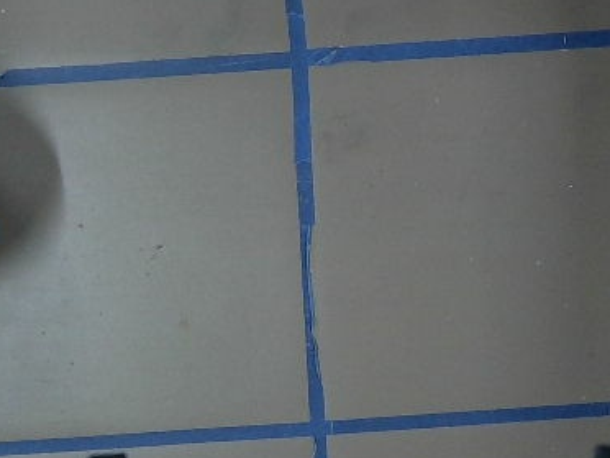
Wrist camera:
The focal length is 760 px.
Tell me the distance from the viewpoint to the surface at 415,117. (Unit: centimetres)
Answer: Approx. 46.2 cm.
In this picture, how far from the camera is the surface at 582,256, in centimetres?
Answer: Approx. 48.4 cm.
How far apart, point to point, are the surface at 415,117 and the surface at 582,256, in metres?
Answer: Approx. 0.140 m.
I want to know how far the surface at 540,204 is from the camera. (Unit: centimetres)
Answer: Approx. 47.5 cm.
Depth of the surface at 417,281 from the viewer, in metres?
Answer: Approx. 0.487 m.
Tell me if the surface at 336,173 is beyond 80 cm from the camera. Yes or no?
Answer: No.
